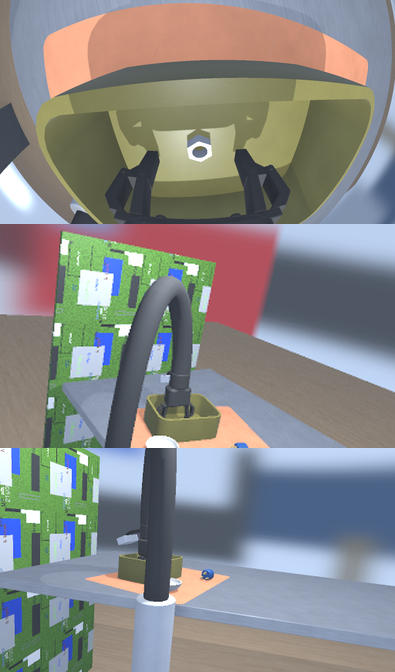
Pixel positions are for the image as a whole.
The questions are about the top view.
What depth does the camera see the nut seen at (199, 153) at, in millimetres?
124
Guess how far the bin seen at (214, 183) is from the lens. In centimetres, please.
14.9
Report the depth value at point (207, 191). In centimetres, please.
15.4
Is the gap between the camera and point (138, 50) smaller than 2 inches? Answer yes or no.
no
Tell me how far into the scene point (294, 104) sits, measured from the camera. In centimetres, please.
11.6
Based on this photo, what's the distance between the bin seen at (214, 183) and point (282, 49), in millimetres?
149
